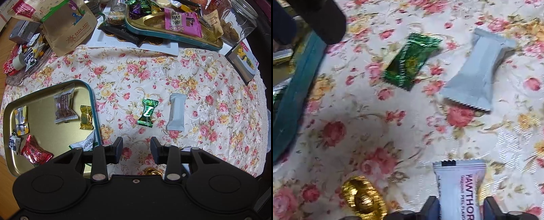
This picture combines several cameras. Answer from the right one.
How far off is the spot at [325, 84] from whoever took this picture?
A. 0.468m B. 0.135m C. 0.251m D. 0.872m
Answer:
C
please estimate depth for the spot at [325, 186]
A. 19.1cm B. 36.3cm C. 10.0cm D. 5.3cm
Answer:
A
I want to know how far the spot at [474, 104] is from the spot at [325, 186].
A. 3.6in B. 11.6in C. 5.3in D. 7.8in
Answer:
C
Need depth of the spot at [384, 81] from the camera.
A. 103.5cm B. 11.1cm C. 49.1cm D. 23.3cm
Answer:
D
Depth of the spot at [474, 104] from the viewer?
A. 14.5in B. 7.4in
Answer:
B
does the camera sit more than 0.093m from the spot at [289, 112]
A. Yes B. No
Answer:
A
